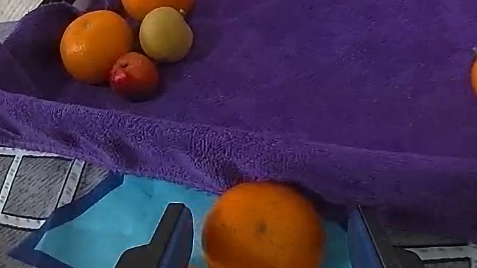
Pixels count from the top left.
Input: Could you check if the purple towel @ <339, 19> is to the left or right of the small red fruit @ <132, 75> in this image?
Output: Right
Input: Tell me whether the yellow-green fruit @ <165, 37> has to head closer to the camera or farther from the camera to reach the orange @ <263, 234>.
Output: Closer
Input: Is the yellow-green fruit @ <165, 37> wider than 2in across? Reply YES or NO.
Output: NO
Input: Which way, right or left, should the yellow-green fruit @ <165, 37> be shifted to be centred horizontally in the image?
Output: Right
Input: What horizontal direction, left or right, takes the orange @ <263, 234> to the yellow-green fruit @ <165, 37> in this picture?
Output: Left
